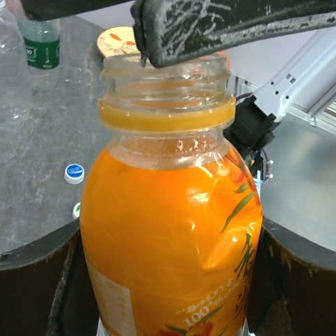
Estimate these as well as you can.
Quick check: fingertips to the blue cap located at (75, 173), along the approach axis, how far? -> Something like 0.193 metres.
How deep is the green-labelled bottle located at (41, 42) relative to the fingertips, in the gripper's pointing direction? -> That'd be 0.354 metres.
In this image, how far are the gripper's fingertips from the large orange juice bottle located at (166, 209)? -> Estimated at 0.075 metres.
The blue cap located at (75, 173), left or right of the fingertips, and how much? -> I'd say 0.161 metres to the left.
